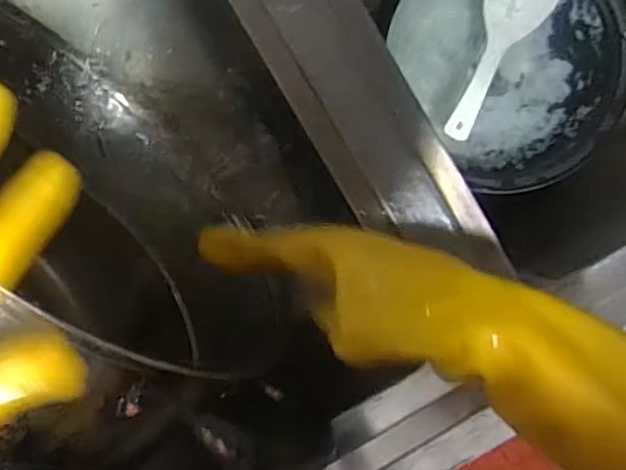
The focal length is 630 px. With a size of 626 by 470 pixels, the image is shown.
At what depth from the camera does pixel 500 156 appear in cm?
64.5

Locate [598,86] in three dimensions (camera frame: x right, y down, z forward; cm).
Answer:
(26.0, -13.8, 61.4)

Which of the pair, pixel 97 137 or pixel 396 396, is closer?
pixel 396 396

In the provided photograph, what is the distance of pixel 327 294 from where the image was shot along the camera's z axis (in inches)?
14.74

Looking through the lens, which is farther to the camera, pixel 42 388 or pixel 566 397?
pixel 566 397

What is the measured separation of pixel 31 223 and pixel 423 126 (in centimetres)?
28.4

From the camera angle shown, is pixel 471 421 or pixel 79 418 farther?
pixel 471 421

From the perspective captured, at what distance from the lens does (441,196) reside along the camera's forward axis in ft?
1.460

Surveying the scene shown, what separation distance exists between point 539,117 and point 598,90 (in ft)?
0.182

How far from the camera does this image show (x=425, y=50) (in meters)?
0.639

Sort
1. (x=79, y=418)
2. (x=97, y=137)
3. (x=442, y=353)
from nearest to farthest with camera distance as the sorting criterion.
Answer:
(x=79, y=418) → (x=442, y=353) → (x=97, y=137)

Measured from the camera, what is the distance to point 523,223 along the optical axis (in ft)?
2.289

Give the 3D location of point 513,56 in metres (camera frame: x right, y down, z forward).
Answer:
(0.192, -0.175, 0.636)

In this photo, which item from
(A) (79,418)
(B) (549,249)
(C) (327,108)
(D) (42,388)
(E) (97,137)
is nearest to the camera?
(D) (42,388)

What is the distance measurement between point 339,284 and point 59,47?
0.369 m

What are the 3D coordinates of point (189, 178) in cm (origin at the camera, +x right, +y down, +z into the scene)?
(-11.7, -5.3, 58.2)

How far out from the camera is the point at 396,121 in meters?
0.435

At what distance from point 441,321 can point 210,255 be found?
0.528ft

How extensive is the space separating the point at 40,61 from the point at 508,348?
46.3 centimetres

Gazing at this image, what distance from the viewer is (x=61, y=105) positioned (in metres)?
0.560

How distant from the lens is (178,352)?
571 millimetres

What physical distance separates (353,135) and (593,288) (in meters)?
0.196

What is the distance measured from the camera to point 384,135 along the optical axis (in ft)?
1.427
